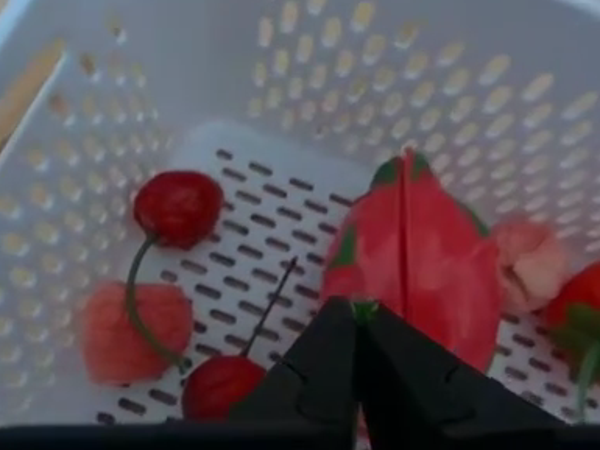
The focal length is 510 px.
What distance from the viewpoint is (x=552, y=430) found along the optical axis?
0.035 metres

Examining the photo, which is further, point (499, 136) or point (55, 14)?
point (499, 136)

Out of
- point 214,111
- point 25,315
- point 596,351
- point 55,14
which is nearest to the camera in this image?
point 55,14

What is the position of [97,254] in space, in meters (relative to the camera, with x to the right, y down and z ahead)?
(-0.056, 0.008, 0.141)

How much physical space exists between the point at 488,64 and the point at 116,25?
8.3 centimetres

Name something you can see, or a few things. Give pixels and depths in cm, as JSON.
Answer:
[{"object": "pink cube", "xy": [133, 335], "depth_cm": 13.3}, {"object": "cherry", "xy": [176, 207], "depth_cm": 14.1}]

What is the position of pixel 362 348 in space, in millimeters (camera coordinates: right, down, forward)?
(11, 22, 90)

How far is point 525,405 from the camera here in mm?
62

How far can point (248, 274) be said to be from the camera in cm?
16.2

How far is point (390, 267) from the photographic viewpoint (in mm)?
118

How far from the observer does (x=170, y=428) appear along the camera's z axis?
35mm

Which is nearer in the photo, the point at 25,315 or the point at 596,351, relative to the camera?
the point at 25,315

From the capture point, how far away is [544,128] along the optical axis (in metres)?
0.125

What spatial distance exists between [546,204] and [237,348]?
0.103 meters

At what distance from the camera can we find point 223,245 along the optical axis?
163 millimetres

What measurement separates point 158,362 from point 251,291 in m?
0.037

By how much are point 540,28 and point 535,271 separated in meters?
0.076

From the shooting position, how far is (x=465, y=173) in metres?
0.150
